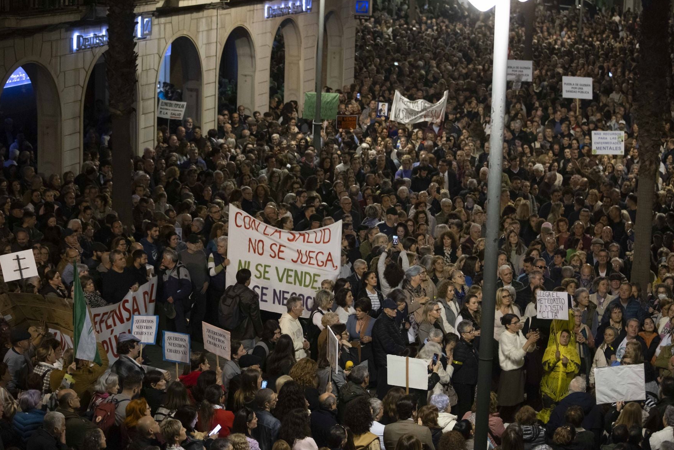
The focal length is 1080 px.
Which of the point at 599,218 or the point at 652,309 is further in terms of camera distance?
the point at 599,218

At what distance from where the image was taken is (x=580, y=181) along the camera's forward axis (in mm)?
18234

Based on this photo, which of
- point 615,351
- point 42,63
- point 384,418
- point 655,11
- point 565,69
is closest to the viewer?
point 384,418

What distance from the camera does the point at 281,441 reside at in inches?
326

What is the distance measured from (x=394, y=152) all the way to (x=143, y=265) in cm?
1014

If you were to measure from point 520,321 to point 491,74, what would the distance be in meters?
22.7

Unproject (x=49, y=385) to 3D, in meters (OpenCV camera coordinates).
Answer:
(-2.55, 1.42, 9.56)

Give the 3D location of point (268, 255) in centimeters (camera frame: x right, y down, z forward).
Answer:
(-81, 35, 1277)

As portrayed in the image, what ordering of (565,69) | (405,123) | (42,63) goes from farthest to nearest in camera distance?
(565,69) → (405,123) → (42,63)

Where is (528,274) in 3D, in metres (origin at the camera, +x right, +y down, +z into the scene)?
(2.37, 0.61, 13.37)

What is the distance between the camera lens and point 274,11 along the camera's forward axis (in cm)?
3074

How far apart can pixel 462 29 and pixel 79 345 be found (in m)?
37.5

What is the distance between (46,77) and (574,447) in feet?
47.7

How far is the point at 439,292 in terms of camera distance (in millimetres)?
12168

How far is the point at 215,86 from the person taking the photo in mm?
27661

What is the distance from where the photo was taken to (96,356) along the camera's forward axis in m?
10.1

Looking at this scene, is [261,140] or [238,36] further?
[238,36]

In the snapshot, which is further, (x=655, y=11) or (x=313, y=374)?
(x=655, y=11)

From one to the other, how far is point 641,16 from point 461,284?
5067 millimetres

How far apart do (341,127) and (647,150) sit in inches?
344

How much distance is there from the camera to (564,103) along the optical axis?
96.2 feet

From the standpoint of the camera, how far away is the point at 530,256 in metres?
13.5

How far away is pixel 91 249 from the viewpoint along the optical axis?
13436 millimetres
